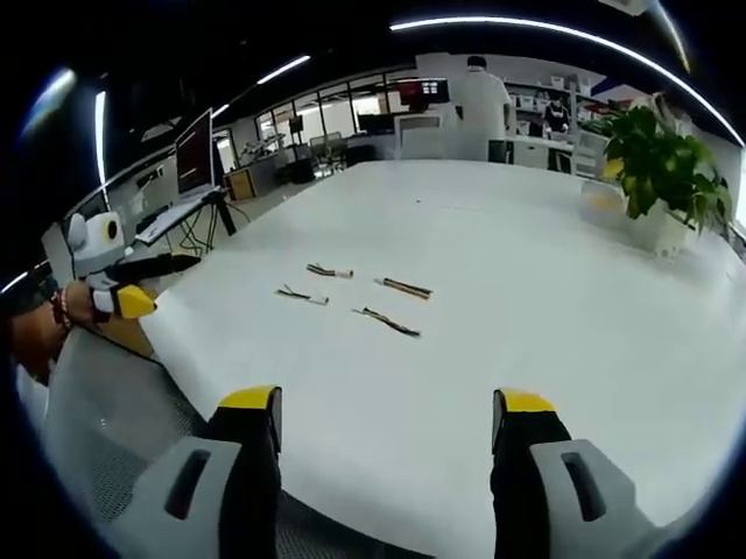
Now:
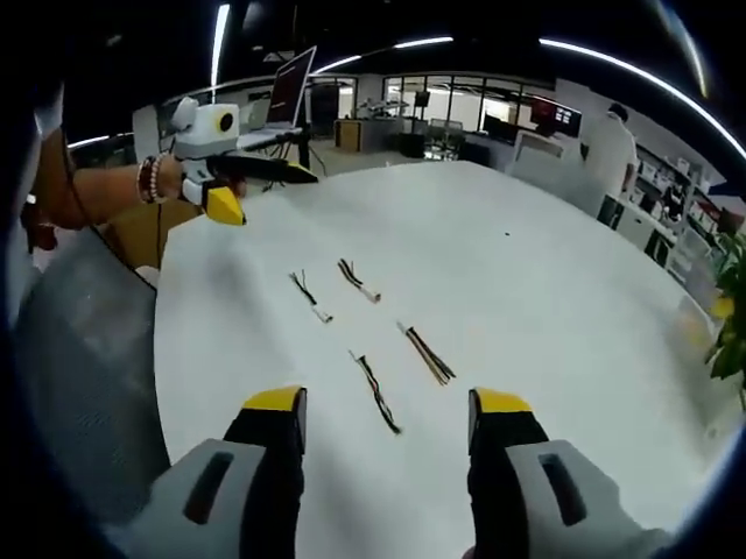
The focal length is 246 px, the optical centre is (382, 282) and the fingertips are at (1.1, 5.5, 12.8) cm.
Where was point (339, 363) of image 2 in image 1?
[350, 319]
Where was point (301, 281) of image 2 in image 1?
[288, 291]
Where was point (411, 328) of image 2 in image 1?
[385, 278]
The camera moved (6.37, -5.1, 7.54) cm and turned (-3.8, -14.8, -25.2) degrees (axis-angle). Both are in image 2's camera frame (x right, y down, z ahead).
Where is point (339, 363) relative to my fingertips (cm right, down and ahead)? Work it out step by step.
Match in image 1: (350, 319)
Lens distortion: small
With the camera's turn undone = (350, 319) rotated by (3.8, 14.8, 25.2) degrees = (403, 300)
Parallax in x = 403 - 339 = 64 px
Pixels from centre = 403 - 382 = 21 px
Depth = (focal length * move right - pixels from centre * move ahead) / parallax = (246 * 6.37 - 21 * 7.54) / 64 = (1567.02 - 158.34) / 64 = 1408.68 / 64 = 22.0 cm
Right of the camera: about -4.0 cm
Down from the camera: about 7.7 cm
Offset = (right, down, depth) - fingertips = (-4.0, 7.7, 22.0) - (1.1, 5.5, 12.8) = (-5.1, 2.2, 9.2) cm
Would closing now pinch that exact spot? no
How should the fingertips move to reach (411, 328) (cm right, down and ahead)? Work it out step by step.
Match in image 1: (385, 278)
Lens distortion: small
With the camera's turn undone = (385, 278) rotated by (3.8, 14.8, 25.2) degrees = (453, 278)
Parallax in y = 278 - 328 = -50 px
Pixels from centre = 278 - 282 = -4 px
Depth = (focal length * move down - pixels from centre * move ahead) / parallax = (246 * (-5.1) - (-4) * 7.54) / (-50) = (-1254.6 - (-30.16)) / (-50) = -1224.44 / (-50) = 24.5 cm
Right of the camera = (x - centre x) * depth / focal length = (411 - 382) * 24.5 / 246 = 2.9 cm
Down from the camera = (y - centre y) * depth / focal length = (328 - 282) * 24.5 / 246 = 4.6 cm
Offset = (right, down, depth) - fingertips = (2.9, 4.6, 24.5) - (1.1, 5.5, 12.8) = (1.8, -0.9, 11.7) cm
Would closing now pinch that exact spot? no
